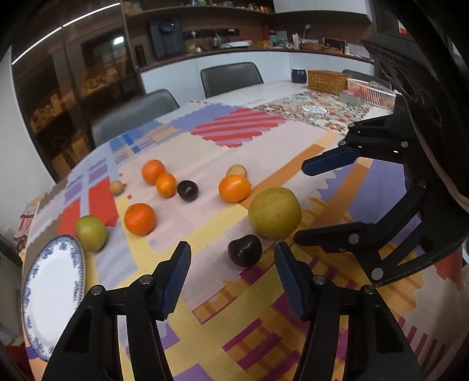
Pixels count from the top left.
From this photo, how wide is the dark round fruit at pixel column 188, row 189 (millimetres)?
Roughly 25 mm.
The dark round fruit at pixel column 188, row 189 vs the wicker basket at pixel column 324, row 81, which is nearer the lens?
The dark round fruit is the nearer one.
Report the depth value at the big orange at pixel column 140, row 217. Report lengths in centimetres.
The camera is 18.4 cm from the big orange at pixel column 140, row 217.
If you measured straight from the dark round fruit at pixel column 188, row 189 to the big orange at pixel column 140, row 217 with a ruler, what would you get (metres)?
~0.067 m
